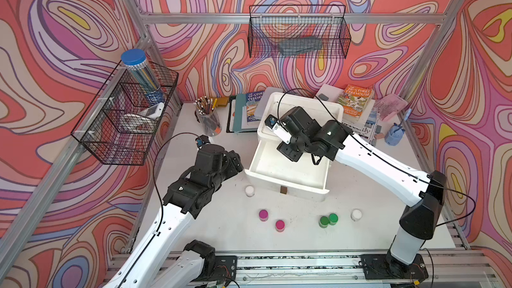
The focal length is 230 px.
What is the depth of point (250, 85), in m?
1.192
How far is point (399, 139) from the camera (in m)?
1.035
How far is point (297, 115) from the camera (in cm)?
56.1
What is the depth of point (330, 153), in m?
0.519
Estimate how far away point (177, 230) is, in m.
0.466
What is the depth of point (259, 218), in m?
0.838
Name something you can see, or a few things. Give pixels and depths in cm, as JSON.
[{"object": "magenta paint can", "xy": [280, 225], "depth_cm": 80.9}, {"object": "blue lid pencil tube", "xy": [135, 59], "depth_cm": 70.2}, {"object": "white object in basket", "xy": [152, 112], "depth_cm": 73.8}]
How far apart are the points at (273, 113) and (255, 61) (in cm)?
35.3
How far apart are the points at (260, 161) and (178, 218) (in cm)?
38.6
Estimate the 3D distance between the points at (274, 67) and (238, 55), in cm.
17.6
